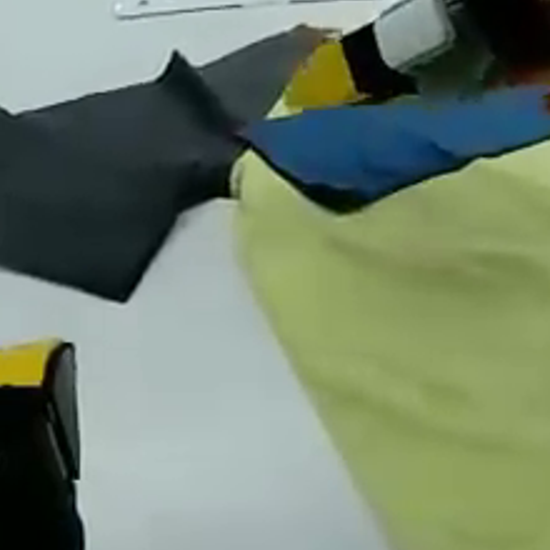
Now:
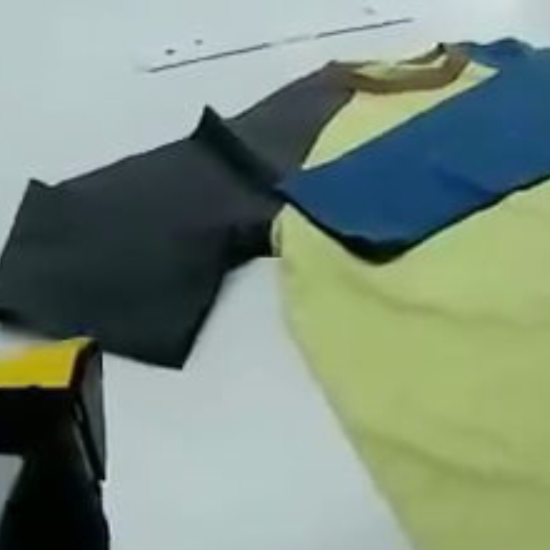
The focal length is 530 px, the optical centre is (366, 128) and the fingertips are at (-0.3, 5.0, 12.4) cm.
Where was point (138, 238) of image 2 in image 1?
[95, 170]
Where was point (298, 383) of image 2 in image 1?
[250, 325]
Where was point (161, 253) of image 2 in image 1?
[117, 187]
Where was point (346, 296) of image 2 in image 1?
[304, 242]
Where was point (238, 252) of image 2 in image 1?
[195, 192]
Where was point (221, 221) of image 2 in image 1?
[180, 160]
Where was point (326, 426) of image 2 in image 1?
[278, 370]
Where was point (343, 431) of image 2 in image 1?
[296, 376]
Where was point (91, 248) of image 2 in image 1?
[46, 176]
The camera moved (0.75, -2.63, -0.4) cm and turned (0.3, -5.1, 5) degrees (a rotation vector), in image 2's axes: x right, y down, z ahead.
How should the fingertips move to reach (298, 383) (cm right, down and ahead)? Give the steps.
In image 1: (250, 325)
Lens distortion: too large to triangulate
Depth by eye ≈ 21.1 cm
Right of the camera ≈ -3.0 cm
Down from the camera ≈ 11.1 cm
Offset = (right, down, depth) - fingertips = (-3.0, 11.1, 21.1) - (-0.3, 5.0, 12.4) = (-2.7, 6.1, 8.7) cm
If I closed now, would that point be between the fingertips? no
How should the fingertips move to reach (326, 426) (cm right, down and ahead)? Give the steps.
In image 1: (278, 370)
Lens distortion: too large to triangulate
Depth by eye ≈ 19.3 cm
Right of the camera ≈ -1.7 cm
Down from the camera ≈ 12.3 cm
Offset = (right, down, depth) - fingertips = (-1.7, 12.3, 19.3) - (-0.3, 5.0, 12.4) = (-1.4, 7.3, 6.9) cm
If I closed now, would that point be between the fingertips? no
